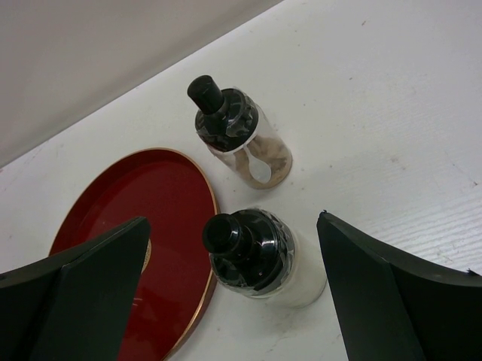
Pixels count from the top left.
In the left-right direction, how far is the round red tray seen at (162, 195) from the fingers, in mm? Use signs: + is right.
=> -105
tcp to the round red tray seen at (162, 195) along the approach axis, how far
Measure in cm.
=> 17.2
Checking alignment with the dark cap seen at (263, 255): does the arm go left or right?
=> right
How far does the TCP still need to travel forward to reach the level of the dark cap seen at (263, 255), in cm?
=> 0.5
